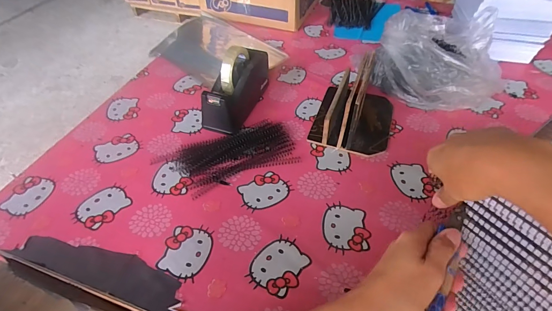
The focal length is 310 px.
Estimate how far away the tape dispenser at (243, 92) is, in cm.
67.2
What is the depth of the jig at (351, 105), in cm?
63.3
